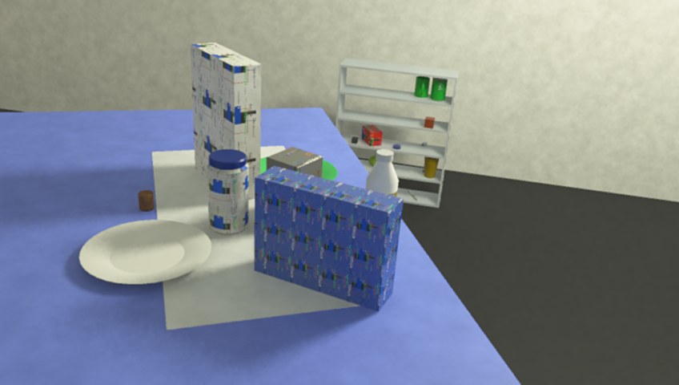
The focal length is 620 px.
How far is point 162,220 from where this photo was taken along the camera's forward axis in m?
1.148

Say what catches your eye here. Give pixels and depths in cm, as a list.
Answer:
- jar [227, 192]: 110.2 cm
- box [226, 106]: 121.1 cm
- plate [145, 252]: 106.4 cm
- cylinder [146, 200]: 119.8 cm

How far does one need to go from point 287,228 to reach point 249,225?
225mm

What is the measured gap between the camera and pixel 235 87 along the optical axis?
3.830ft

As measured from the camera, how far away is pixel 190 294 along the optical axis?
96.7cm

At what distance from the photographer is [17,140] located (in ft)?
4.917

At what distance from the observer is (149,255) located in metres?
1.056

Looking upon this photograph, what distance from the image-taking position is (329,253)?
958mm

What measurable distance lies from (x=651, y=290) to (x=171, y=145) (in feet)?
6.975

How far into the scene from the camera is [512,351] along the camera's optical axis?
7.275ft

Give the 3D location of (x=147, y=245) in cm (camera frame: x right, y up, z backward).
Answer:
(-33.4, -9.1, -108.6)

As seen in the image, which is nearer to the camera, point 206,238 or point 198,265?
point 198,265

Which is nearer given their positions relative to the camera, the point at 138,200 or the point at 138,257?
the point at 138,257

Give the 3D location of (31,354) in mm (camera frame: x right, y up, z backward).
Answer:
(-406, -213, -824)

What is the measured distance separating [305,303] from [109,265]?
331 millimetres

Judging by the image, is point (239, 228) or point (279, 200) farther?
point (239, 228)

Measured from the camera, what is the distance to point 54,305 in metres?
0.921

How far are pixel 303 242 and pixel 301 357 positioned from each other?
0.190 m
